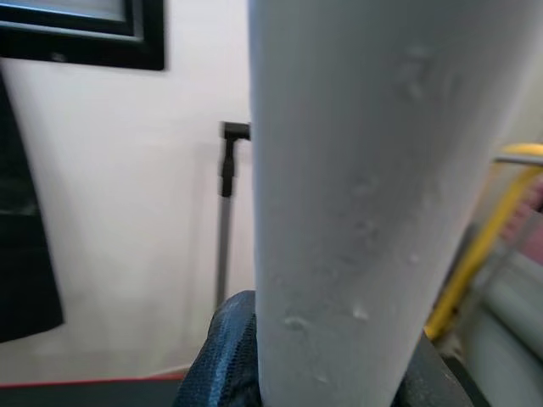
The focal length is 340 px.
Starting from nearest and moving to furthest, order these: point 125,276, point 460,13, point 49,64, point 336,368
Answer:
point 460,13 < point 336,368 < point 49,64 < point 125,276

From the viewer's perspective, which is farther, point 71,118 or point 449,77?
point 71,118

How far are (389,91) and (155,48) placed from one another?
0.542 m

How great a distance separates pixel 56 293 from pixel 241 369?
2.379 feet

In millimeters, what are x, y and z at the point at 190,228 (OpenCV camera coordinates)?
(-179, 64, 761)

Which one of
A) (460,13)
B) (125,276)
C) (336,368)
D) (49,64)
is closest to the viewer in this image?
(460,13)

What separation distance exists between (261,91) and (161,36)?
20.79 inches

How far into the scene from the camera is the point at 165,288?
33.30 inches

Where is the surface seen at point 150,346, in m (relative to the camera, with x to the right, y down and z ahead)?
(-0.339, 0.410, 0.961)

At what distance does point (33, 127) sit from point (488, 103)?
1.944 feet

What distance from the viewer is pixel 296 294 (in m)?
0.056

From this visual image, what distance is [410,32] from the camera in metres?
0.040

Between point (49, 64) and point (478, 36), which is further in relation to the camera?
point (49, 64)

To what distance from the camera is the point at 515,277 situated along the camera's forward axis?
0.888 meters

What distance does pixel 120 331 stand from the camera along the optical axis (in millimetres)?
880

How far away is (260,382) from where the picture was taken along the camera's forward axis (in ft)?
0.220

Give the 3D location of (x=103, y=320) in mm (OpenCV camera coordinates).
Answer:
(-408, 295, 836)

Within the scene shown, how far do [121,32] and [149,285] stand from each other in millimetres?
562

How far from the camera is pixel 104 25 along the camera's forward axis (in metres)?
0.466

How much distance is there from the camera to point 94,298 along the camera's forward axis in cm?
78.8

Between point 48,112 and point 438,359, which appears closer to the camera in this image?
point 438,359

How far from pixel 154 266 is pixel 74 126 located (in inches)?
14.93

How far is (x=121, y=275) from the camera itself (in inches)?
30.54
